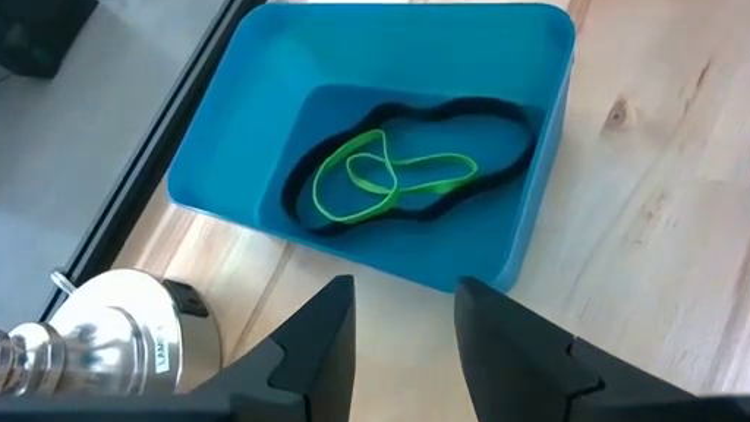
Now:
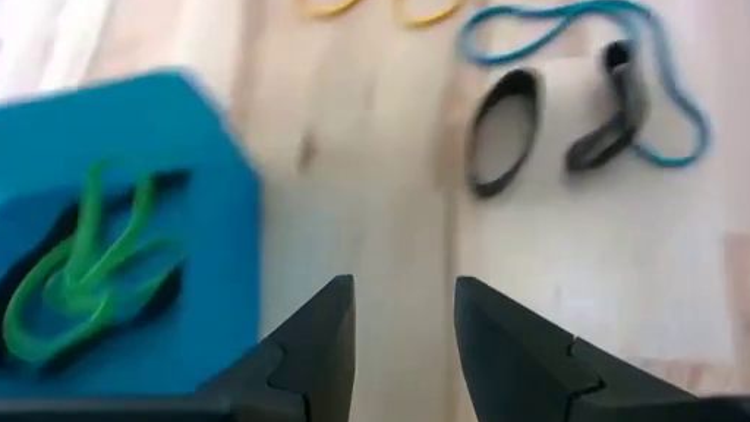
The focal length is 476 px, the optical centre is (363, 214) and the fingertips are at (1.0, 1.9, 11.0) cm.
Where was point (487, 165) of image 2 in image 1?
out of view
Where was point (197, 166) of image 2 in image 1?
[516, 102]
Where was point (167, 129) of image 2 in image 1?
[507, 60]
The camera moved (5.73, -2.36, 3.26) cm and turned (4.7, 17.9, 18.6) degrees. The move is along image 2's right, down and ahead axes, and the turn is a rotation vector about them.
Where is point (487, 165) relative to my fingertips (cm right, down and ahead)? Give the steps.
In image 1: out of view, so can't triangulate
Depth: about 20.7 cm
Right of the camera = (x - centre x) * depth / focal length = (487 - 363) * 20.7 / 476 = 5.4 cm
Down from the camera = (y - centre y) * depth / focal length = (165 - 214) * 20.7 / 476 = -2.1 cm
From the fingertips = (right, down, depth) - fingertips = (5.4, -2.1, 20.7) - (1.0, 1.9, 11.0) = (4.4, -4.0, 9.7) cm
If I closed now, would that point be between the fingertips? no
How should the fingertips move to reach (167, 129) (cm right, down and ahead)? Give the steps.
In image 1: (507, 60)
Lens distortion: small
With the camera's turn undone = (507, 60) rotated by (-4.7, -17.9, -18.6) degrees = (308, 93)
Shift in x = 308 - 167 = 141 px
Pixels from centre = 308 - 363 = -55 px
Depth = (focal length * move right - pixels from centre * move ahead) / shift = (476 * 5.73 - (-55) * 3.26) / 141 = (2727.48 - (-179.3)) / 141 = 2906.78 / 141 = 20.6 cm
Right of the camera = (x - centre x) * depth / focal length = (167 - 363) * 20.6 / 476 = -8.5 cm
Down from the camera = (y - centre y) * depth / focal length = (129 - 214) * 20.6 / 476 = -3.7 cm
From the fingertips = (right, down, depth) - fingertips = (-8.5, -3.7, 20.6) - (1.0, 1.9, 11.0) = (-9.5, -5.6, 9.6) cm
If I closed now, would that point be between the fingertips? no
